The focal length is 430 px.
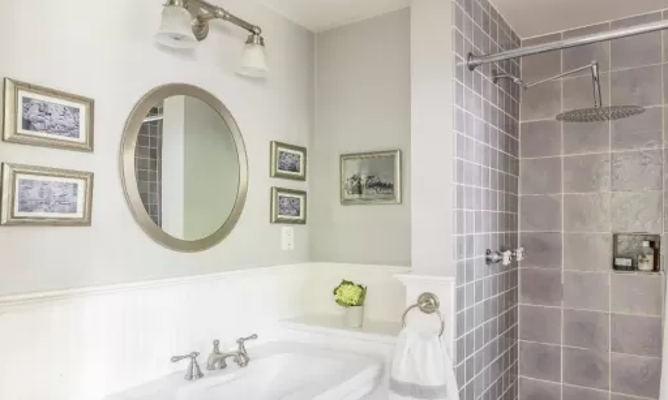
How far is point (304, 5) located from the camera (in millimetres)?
2102

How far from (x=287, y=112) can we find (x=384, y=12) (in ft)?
2.21

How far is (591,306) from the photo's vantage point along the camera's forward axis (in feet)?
6.88

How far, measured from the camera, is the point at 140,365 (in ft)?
4.86

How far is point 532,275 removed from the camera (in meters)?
2.28

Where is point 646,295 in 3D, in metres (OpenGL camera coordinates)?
(1.54, -0.47, -1.96)

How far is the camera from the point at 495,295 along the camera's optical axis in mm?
1974

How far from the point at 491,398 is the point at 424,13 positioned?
5.62 feet

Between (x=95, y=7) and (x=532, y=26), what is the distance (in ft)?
6.53

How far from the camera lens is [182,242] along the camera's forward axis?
1659 mm

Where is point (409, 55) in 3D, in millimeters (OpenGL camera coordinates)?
(359, 673, -2038)

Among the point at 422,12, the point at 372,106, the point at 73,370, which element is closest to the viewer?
the point at 73,370

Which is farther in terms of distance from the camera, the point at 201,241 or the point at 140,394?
the point at 201,241

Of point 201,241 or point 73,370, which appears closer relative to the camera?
point 73,370

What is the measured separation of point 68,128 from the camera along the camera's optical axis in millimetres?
1394

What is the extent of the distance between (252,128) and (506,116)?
1.27 m

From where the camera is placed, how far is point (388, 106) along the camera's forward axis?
2.08 meters

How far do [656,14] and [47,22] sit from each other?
254 centimetres

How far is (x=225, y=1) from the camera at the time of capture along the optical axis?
1.91 metres

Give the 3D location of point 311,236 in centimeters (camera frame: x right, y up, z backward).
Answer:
(-11, -20, -227)

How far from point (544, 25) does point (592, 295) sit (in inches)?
56.6

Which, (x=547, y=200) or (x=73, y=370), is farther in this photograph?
(x=547, y=200)

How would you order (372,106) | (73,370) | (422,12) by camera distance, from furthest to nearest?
(372,106) → (422,12) → (73,370)
